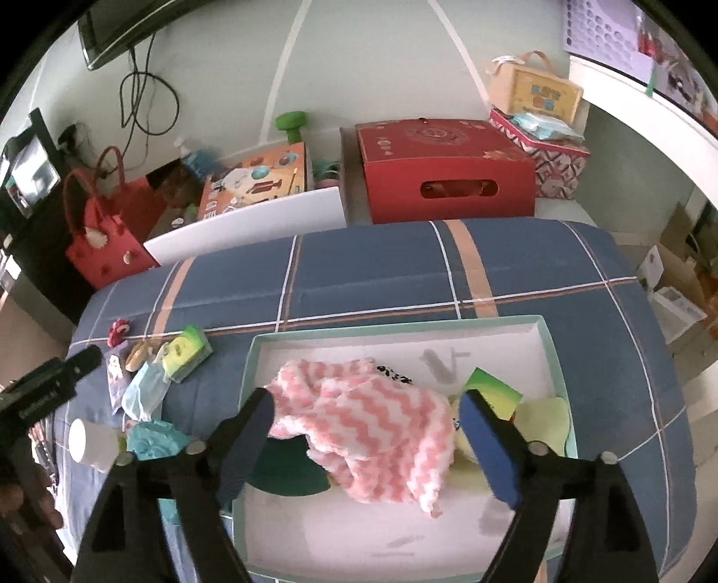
is the shallow mint-rimmed white cardboard box seen at 404,329 behind the spot at pixel 466,522 depth-wise
(A) No
(B) Yes
=> (B)
Which is nearer in depth, the spot at pixel 226,468 or the spot at pixel 309,428?
(A) the spot at pixel 309,428
(B) the spot at pixel 226,468
=> (B)
Which object, the pink-and-white zigzag fleece towel seen at 377,431 or the spot at pixel 291,135, has more distance to the camera?
(A) the pink-and-white zigzag fleece towel seen at 377,431
(B) the spot at pixel 291,135
=> (B)
what's the real distance the pink-and-white zigzag fleece towel seen at 377,431 to the shallow mint-rimmed white cardboard box seen at 404,329
(A) 12.4 cm
(B) 21.3 cm
=> (A)
What's the 3D distance the spot at pixel 291,135 to the spot at pixel 309,428?
(A) 62.9 cm
(B) 39.8 cm
=> (A)
